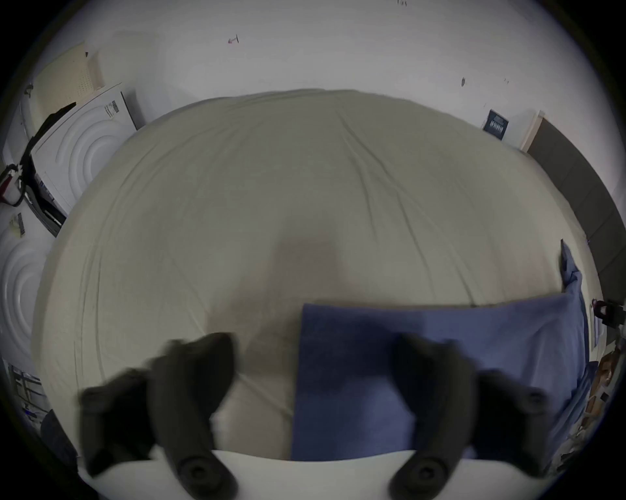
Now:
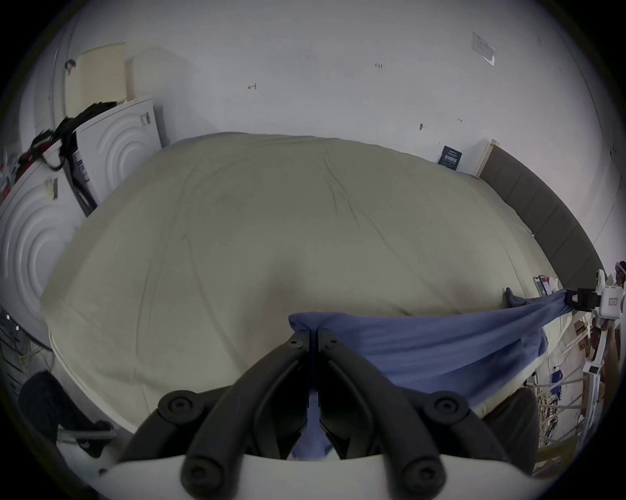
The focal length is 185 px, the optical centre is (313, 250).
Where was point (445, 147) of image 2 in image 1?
[491, 112]
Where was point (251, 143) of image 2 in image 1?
[226, 106]
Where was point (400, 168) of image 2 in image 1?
[452, 133]
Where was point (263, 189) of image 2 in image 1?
[204, 189]
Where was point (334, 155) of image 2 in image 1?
[351, 109]
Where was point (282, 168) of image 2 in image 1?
[255, 135]
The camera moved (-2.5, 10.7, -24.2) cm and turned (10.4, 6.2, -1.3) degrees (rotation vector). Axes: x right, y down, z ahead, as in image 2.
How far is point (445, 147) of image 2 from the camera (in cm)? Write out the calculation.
Same point in image 1: (491, 112)
Lens distortion: too large to triangulate
Depth ≈ 90.0 cm
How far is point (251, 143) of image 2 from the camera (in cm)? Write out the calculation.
Same point in image 1: (226, 106)
Lens distortion: too large to triangulate
Depth ≈ 67.6 cm
